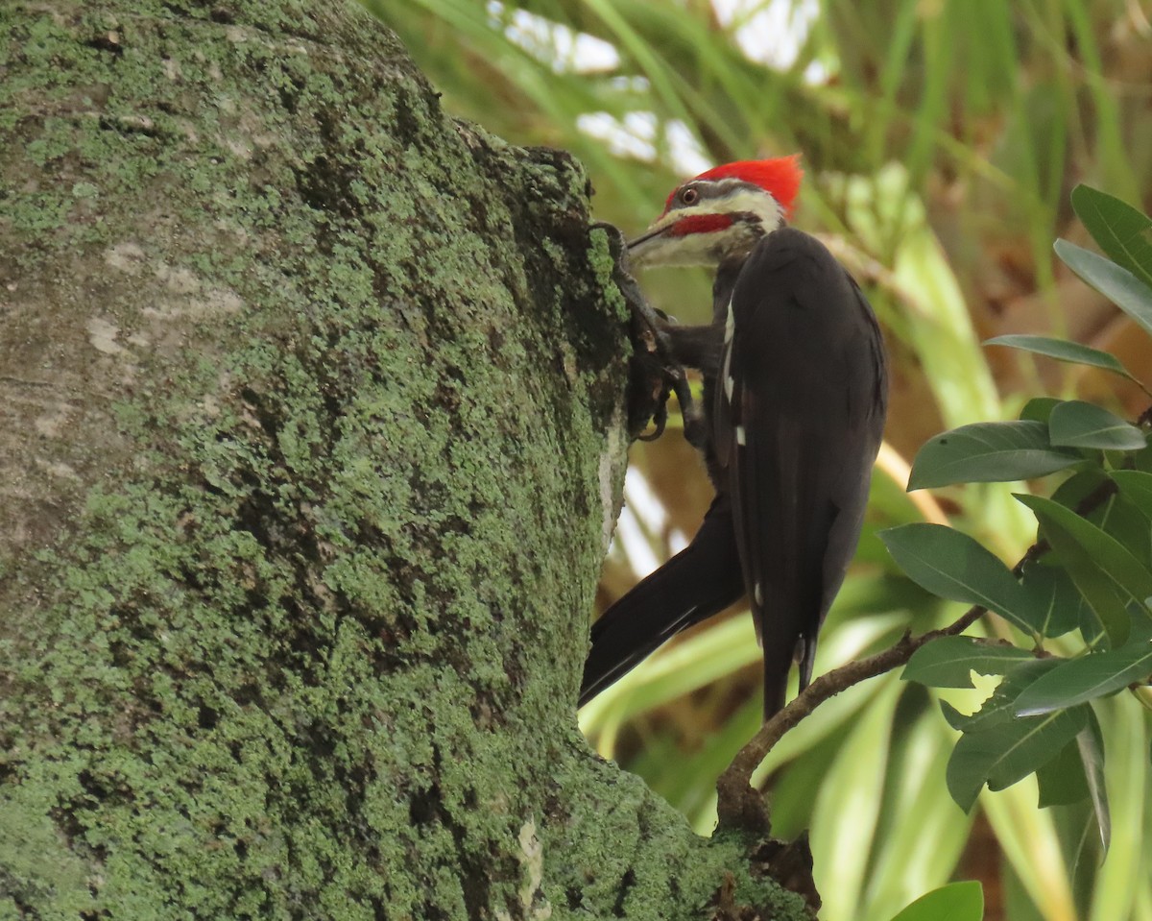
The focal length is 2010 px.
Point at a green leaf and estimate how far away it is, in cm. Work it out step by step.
Location: (989, 455)
Edge pixels: (912, 465), (1076, 453)
Size in the image = sqrt((1076 - 912)^2 + (465 - 453)^2) = 164 px
Physical size: about 8.1 cm
Distance from the camera = focal length * physical size / size in the image = 2010 * 8.1 / 164 = 99.3 cm
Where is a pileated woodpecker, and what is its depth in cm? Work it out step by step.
Location: (759, 424)
Edge pixels: (764, 710), (782, 157)
Size in the image = sqrt((782 - 764)^2 + (710 - 157)^2) = 553 px
Physical size: about 38.1 cm
Distance from the camera = focal length * physical size / size in the image = 2010 * 38.1 / 553 = 138.5 cm
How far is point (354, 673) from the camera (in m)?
0.859
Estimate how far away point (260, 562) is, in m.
0.853
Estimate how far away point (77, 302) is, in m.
0.870
